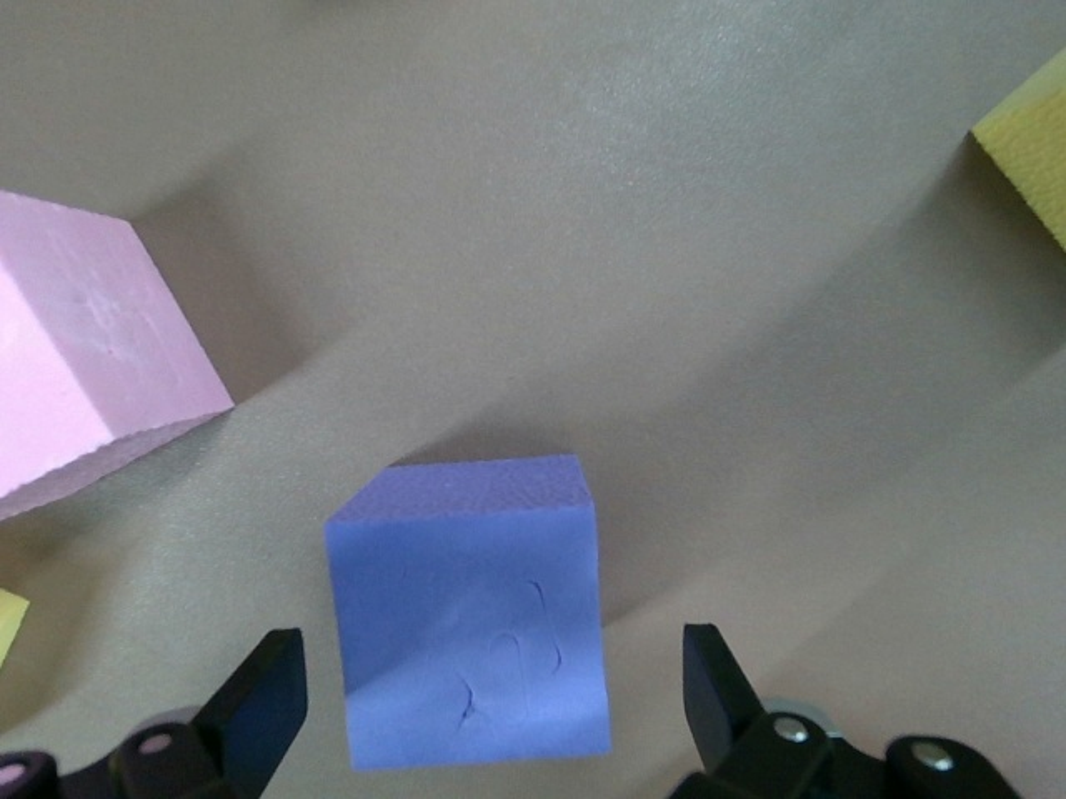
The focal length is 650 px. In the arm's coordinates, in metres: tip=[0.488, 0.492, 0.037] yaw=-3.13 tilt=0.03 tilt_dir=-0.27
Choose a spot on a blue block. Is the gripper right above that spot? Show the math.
Blue block: at (463, 575)
Going straight down, the gripper lands at: (494, 636)
Gap right in the picture ≈ -0.004 m
Gap up in the picture ≈ 0.027 m
Picture right, in the arm's axes = (cos(yaw), sin(yaw)) = (cos(-3.13), sin(-3.13)) = (-1.000, -0.012)
Picture up, in the arm's axes = (-sin(yaw), cos(yaw)) = (0.012, -1.000)
Move = gap right · picture right + gap up · picture up = -0.004 · (-1.000, -0.012) + 0.027 · (0.012, -1.000) = (0.004, -0.027) m
Target = tip + move = (0.488, 0.492) + (0.004, -0.027) = (0.492, 0.465) m
Length of the move = √(0.004² + (-0.027)²) = 0.027 m
Lined up (within 0.02 m)? 0.027 ≥ 0.02, so no
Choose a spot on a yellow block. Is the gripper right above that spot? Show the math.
Yellow block: at (1023, 132)
Going straight down, the gripper lands at: (494, 636)
Gap right in the picture ≈ 0.145 m
Gap up in the picture ≈ 0.130 m
Picture right, in the arm's axes = (cos(yaw), sin(yaw)) = (cos(-3.13), sin(-3.13)) = (-1.000, -0.012)
Picture up, in the arm's axes = (-sin(yaw), cos(yaw)) = (0.012, -1.000)
Move = gap right · picture right + gap up · picture up = 0.145 · (-1.000, -0.012) + 0.130 · (0.012, -1.000) = (-0.143, -0.132) m
Target = tip + move = (0.488, 0.492) + (-0.143, -0.132) = (0.345, 0.360) m
Length of the move = √((-0.143)² + (-0.132)²) = 0.195 m
Lined up (within 0.02 m)? 0.195 ≥ 0.02, so no
